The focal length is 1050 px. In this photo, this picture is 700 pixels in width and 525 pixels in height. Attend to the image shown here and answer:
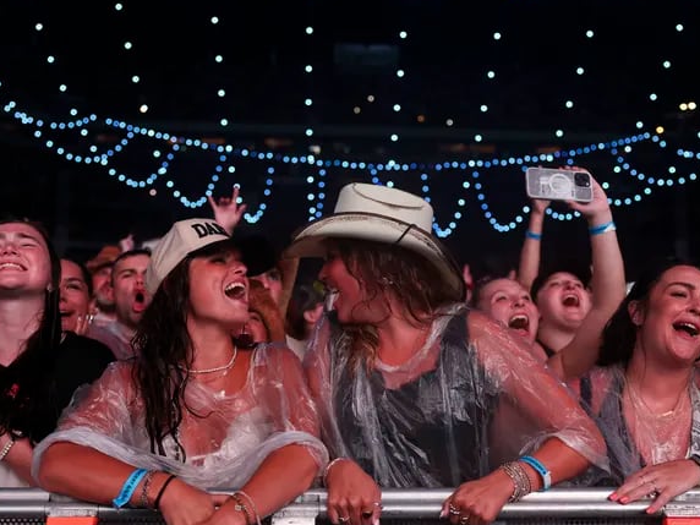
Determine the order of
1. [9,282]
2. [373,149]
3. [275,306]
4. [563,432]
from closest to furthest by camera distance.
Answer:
1. [563,432]
2. [9,282]
3. [275,306]
4. [373,149]

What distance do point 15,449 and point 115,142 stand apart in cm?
1654

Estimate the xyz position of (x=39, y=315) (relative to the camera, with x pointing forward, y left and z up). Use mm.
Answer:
(2723, 803, -136)

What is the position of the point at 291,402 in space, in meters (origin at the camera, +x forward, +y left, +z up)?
(2.32, 0.13, -0.31)

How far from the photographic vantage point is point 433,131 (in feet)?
55.8

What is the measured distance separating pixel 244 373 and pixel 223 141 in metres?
15.8

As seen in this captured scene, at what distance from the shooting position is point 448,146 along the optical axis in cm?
1822

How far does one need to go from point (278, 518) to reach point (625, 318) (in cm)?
133

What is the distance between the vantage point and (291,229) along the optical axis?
56.4 feet

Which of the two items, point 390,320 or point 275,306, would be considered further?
point 275,306

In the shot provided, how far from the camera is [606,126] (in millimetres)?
14542

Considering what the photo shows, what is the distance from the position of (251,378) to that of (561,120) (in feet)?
50.1

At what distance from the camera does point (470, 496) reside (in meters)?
1.93

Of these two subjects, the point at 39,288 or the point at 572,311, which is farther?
the point at 572,311

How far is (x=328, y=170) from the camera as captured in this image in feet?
52.4

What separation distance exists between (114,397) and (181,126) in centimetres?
1441

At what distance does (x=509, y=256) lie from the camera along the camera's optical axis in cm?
1766

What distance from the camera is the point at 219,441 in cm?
231

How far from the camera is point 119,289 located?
3.97 meters

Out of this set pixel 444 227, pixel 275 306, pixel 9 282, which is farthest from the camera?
pixel 444 227

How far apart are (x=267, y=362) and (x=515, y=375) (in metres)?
0.57

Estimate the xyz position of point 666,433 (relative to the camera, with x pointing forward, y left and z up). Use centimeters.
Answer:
(260, -79, -43)

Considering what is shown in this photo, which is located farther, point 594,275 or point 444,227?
point 444,227
